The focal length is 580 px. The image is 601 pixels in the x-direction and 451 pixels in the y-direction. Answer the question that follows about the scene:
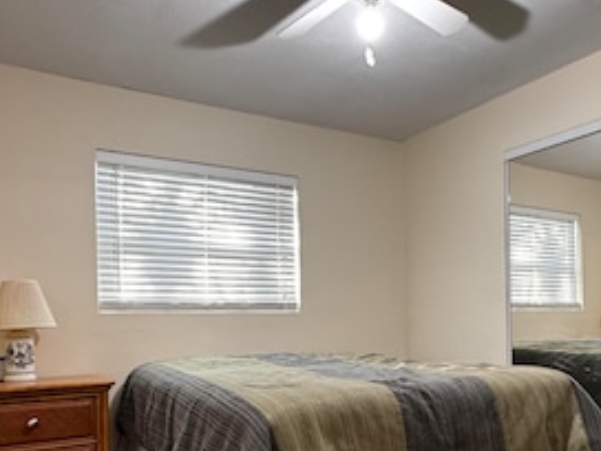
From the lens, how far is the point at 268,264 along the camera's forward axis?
13.2 feet

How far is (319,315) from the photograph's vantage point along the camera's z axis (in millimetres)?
4096

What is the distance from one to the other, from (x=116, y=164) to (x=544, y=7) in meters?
2.48

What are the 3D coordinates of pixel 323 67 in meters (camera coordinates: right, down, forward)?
(0.16, -0.83, 3.41)

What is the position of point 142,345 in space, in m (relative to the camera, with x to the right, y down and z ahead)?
(-0.94, 0.76, 3.53)

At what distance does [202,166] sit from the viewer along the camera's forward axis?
12.9 feet

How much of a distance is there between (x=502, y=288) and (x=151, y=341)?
7.35 ft

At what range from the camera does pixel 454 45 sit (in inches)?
124

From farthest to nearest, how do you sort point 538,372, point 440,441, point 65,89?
point 65,89 > point 538,372 > point 440,441

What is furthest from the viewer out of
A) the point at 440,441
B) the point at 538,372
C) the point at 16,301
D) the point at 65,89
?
the point at 65,89

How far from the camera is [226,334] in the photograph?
377 centimetres

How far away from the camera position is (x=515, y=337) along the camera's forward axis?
3.50m

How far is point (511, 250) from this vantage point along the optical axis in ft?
11.9

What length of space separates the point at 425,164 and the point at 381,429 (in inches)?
117

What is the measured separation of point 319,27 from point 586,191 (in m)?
1.73

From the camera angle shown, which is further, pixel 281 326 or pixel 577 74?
pixel 281 326

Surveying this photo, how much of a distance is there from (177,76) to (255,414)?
2358 millimetres

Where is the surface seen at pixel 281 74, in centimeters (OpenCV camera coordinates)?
(-8, -81, 349)

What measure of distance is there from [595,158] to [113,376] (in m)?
3.04

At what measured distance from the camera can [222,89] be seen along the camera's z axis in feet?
12.2

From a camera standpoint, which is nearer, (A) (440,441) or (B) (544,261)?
(A) (440,441)

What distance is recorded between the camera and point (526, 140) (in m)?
3.56

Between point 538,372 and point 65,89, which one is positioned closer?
point 538,372
